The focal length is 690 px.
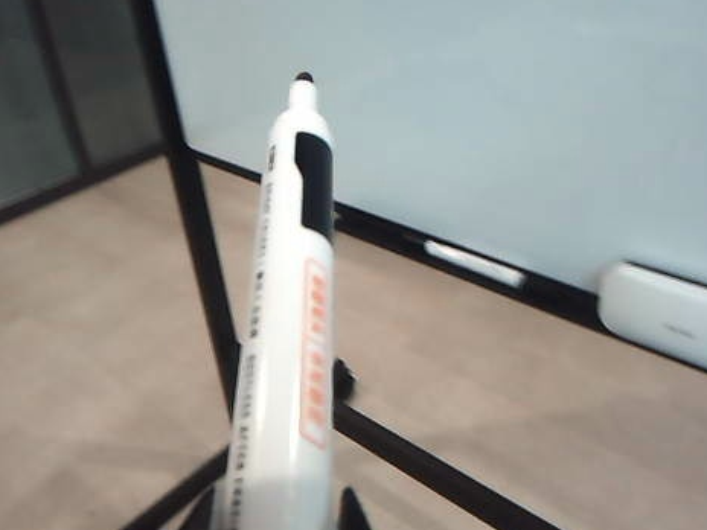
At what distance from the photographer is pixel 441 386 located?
1515 mm

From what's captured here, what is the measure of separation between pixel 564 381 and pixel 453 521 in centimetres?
43.4

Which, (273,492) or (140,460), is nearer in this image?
(273,492)

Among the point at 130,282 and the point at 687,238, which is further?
the point at 130,282

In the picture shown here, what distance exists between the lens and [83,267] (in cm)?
210.5

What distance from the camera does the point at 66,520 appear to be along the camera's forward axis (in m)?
1.310

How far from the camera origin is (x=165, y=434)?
57.93 inches

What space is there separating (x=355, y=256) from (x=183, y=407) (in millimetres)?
688

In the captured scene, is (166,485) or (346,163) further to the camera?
(166,485)

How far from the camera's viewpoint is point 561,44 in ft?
1.694

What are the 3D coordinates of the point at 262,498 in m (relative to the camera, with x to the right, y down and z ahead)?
(-0.011, 0.029, 0.087)

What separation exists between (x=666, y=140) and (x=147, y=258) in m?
1.828

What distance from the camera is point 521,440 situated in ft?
4.483

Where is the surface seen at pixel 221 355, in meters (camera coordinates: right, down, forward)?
(-0.224, 0.153, 1.182)

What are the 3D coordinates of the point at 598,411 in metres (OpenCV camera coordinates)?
(0.489, 0.293, 1.412)

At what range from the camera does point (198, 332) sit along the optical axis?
69.26 inches

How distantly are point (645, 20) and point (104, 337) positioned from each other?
160.2 cm

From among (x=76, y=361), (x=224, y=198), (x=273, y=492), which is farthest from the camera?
(x=224, y=198)

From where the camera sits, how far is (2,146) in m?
2.380

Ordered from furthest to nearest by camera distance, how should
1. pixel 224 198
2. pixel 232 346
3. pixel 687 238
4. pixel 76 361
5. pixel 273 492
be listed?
pixel 224 198
pixel 76 361
pixel 232 346
pixel 687 238
pixel 273 492

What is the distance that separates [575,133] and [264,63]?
0.375m

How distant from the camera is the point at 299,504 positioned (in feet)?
0.288

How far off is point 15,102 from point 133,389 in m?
1.315
